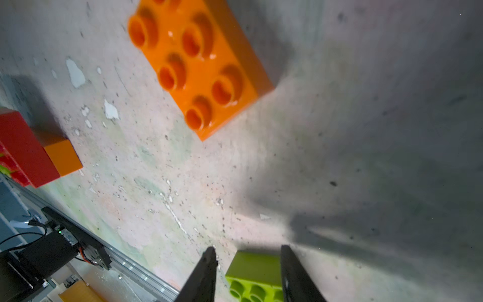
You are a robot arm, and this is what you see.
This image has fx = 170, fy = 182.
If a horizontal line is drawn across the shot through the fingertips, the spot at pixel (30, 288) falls below it.
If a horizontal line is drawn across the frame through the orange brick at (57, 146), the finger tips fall below it.
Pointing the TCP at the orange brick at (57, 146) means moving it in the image up.
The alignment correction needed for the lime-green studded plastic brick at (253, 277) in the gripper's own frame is 1 cm right and 2 cm down.
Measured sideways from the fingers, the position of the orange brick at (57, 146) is 19 cm left.
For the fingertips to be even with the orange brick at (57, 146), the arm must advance 9 cm.
